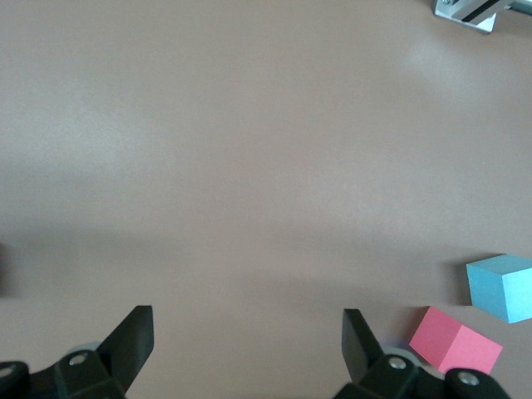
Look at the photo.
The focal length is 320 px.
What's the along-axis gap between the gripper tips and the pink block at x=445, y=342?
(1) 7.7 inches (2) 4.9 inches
(1) 7.7 inches
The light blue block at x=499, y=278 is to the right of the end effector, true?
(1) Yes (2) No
(1) Yes
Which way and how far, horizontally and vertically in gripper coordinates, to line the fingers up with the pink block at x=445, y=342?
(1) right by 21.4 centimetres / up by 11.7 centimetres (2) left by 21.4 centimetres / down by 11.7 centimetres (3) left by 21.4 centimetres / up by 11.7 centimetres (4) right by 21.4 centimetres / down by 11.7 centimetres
(4) right by 21.4 centimetres / down by 11.7 centimetres
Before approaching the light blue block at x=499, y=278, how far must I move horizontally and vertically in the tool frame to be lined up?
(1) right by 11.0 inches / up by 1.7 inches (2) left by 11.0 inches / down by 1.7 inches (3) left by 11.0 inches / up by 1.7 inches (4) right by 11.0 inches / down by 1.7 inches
(4) right by 11.0 inches / down by 1.7 inches
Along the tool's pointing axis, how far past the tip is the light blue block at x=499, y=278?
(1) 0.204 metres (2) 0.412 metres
(1) 0.204 metres
